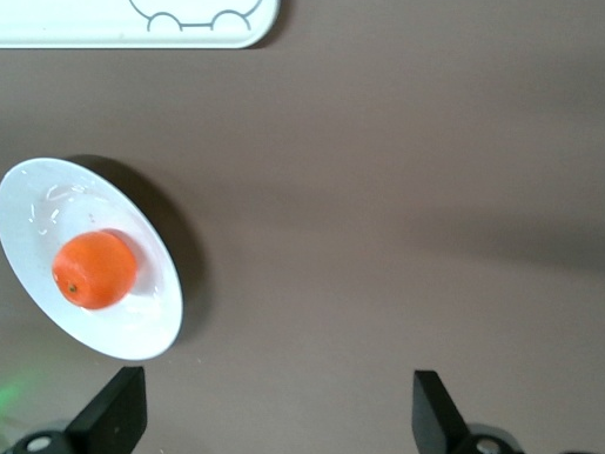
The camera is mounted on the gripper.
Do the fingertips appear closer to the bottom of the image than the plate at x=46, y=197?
Yes.
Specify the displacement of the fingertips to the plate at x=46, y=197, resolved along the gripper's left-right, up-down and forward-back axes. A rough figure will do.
Left 25 centimetres, up 4 centimetres and forward 29 centimetres.
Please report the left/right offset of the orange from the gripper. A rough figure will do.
Left 18 centimetres.
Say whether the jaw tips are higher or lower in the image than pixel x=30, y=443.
Higher.
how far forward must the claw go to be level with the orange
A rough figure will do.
24 centimetres.
